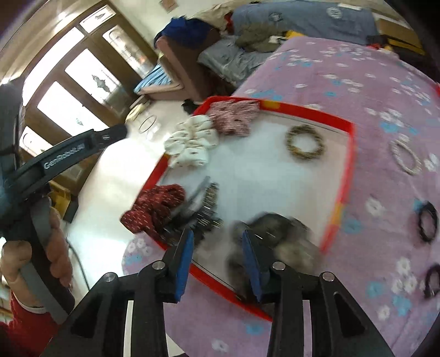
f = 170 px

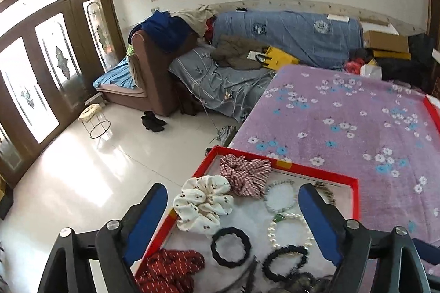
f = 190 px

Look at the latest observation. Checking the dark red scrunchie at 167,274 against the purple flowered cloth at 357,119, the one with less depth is the dark red scrunchie.
